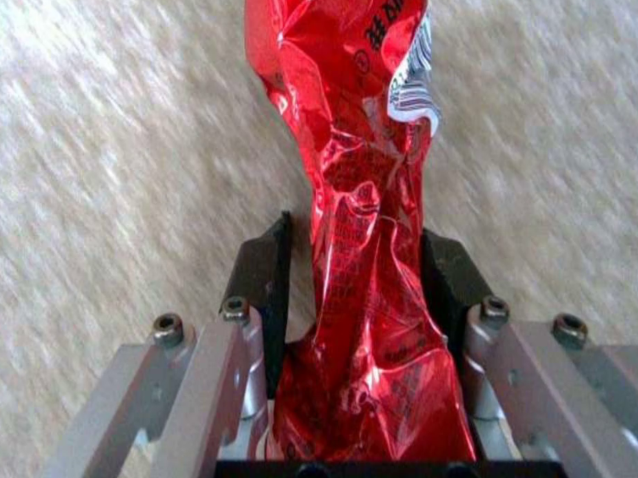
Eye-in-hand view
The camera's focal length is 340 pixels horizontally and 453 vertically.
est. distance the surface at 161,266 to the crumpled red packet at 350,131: 8.1 centimeters
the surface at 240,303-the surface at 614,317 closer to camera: the surface at 240,303
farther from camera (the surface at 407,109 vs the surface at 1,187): the surface at 1,187
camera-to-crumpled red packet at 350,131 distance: 9.3 centimeters
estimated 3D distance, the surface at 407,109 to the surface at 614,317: 12.0 centimeters
